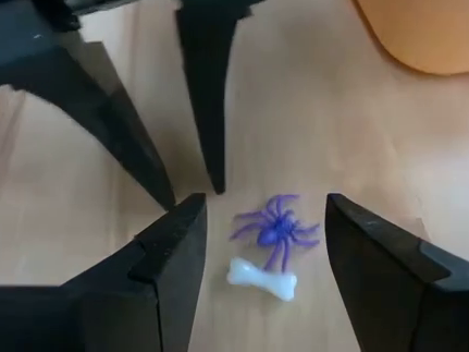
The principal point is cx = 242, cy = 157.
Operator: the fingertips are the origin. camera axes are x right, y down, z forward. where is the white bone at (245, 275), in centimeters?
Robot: -0.8, 2.6, 2.1
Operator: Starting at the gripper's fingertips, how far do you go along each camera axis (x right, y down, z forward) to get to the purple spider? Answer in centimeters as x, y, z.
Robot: 0.6, 1.2, 3.0
